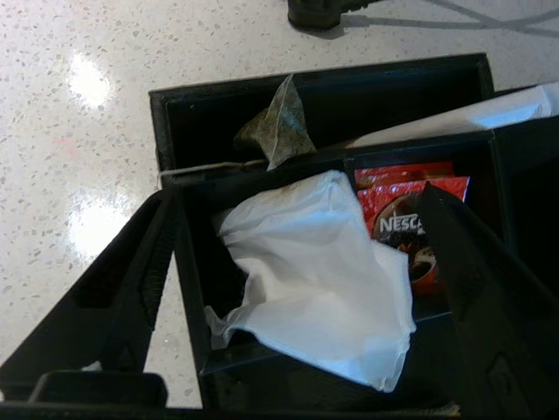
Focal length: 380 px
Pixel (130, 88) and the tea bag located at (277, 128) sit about 6 inches from each other.
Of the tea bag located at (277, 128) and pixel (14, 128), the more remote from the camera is pixel (14, 128).
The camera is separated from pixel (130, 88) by 10 inches.
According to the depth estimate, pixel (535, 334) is 3 inches from the camera.
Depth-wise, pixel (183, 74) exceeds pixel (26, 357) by 8 inches.
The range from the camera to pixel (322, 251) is 6 inches.
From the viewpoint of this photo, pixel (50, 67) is 10 inches away.
